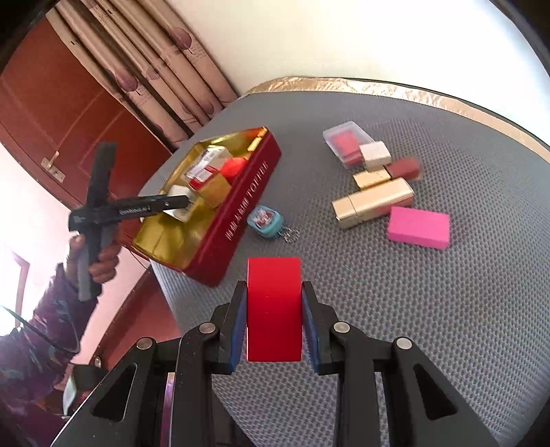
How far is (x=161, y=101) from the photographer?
65.8 cm

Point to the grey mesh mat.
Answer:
(447,309)

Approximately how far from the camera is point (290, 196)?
269mm

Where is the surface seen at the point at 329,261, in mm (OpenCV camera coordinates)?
(57, 32, 202)

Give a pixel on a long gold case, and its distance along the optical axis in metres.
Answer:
(373,203), 0.188 metres

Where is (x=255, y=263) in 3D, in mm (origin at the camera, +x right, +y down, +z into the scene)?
(-9, 19, 115)

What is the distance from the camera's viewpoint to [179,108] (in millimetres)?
723

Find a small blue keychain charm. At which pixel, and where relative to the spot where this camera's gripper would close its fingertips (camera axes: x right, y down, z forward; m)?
(266,221), offset (-0.007, -0.044, 0.101)

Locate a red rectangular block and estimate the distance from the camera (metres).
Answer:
(274,309), 0.105 metres

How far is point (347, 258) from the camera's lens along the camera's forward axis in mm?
195

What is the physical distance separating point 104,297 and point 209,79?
4.597 ft

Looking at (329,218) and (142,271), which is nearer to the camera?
(329,218)

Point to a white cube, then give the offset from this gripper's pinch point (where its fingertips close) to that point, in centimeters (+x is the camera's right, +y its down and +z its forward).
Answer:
[375, 155], offset (11.2, -11.7, 7.2)

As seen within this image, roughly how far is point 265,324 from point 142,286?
138.2 centimetres

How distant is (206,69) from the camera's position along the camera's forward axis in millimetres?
641

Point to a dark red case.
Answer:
[405, 168]

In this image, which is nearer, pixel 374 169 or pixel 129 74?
pixel 374 169

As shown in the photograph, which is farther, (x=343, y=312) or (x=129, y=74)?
(x=129, y=74)

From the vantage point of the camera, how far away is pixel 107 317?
3.486 ft

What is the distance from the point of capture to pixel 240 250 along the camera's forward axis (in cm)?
24.8

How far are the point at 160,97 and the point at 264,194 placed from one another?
741mm

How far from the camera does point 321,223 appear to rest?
22.9 cm

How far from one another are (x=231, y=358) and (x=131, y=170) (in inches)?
39.43
